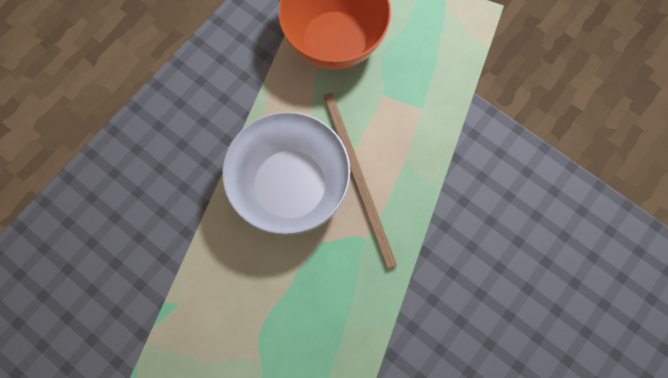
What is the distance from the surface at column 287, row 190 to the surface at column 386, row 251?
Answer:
Around 12.8 cm.
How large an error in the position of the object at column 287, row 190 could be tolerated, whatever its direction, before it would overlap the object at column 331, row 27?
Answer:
Around 6.1 cm.
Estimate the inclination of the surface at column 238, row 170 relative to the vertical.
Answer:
Around 34 degrees.
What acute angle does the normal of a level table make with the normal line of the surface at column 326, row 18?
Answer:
Around 0 degrees.
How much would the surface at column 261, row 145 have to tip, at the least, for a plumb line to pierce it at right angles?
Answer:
Around 48 degrees.
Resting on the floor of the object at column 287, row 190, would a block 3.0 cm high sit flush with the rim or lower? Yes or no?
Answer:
Yes.
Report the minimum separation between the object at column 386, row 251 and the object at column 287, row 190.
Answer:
Around 1.8 cm.
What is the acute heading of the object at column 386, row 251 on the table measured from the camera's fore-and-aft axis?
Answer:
Around 19 degrees.
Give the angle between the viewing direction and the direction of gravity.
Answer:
Around 15 degrees.
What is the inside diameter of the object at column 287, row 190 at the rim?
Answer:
Around 12.9 cm.
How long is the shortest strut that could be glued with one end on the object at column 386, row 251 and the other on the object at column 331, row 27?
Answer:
Around 2.6 cm.
